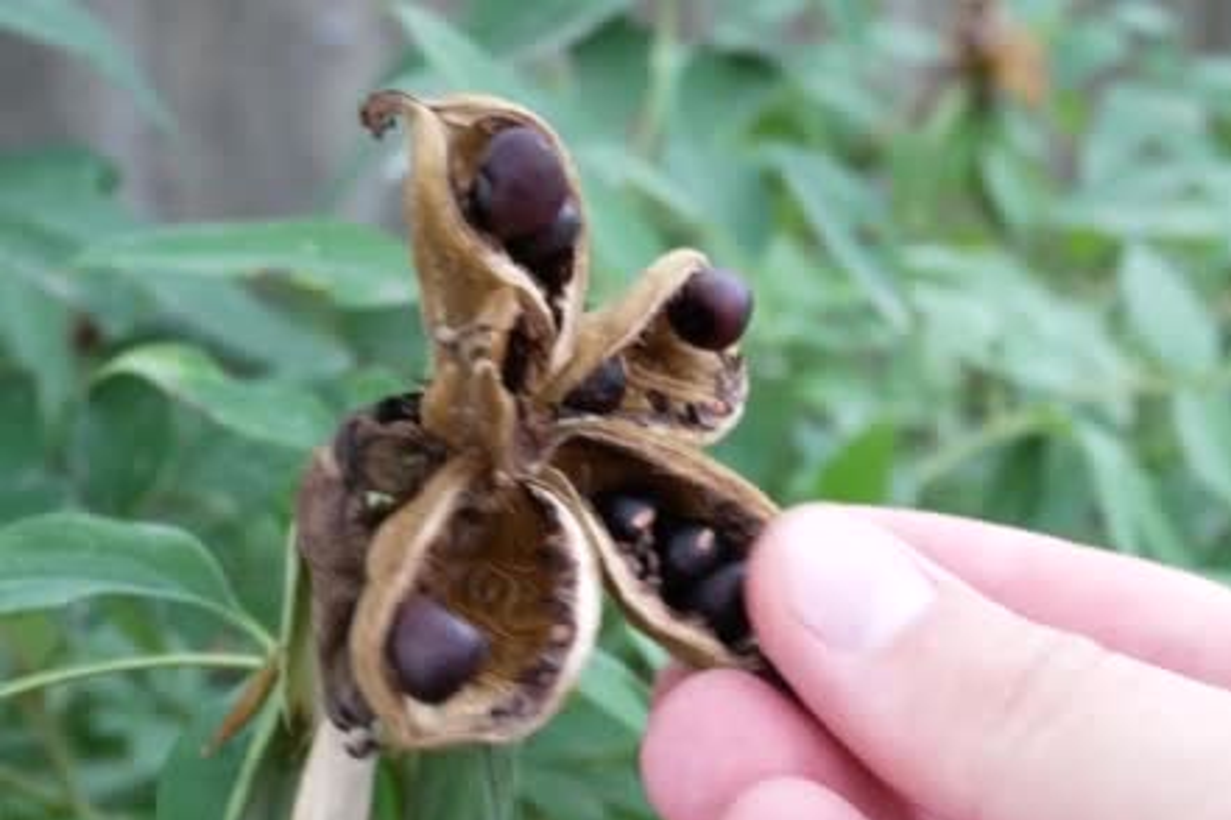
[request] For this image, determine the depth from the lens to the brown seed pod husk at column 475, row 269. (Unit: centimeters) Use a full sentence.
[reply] From the viewpoint of this photo, the brown seed pod husk at column 475, row 269 is 28.3 centimeters away.
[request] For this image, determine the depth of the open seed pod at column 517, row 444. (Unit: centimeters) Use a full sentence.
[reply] From the viewpoint of this photo, the open seed pod at column 517, row 444 is 28.8 centimeters away.
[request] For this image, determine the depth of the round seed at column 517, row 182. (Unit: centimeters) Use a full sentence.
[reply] From the viewpoint of this photo, the round seed at column 517, row 182 is 28.3 centimeters away.
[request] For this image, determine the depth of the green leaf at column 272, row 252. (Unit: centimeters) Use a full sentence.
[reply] From the viewpoint of this photo, the green leaf at column 272, row 252 is 36.1 centimeters away.
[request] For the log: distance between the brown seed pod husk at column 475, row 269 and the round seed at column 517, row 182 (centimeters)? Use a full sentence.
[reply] The estimated distance from the round seed at column 517, row 182 to the brown seed pod husk at column 475, row 269 is 1.0 centimeters.
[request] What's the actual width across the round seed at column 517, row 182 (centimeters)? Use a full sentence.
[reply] A gripper closing on the round seed at column 517, row 182 needs an opening of about 0.9 centimeters.
